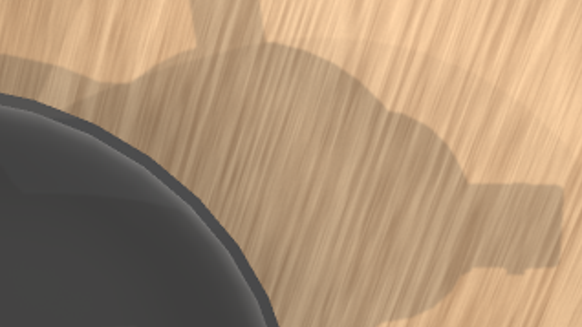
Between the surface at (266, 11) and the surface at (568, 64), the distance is 0.086 meters.
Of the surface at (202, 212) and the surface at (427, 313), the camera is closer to the surface at (202, 212).
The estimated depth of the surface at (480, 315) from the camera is 0.251 meters.
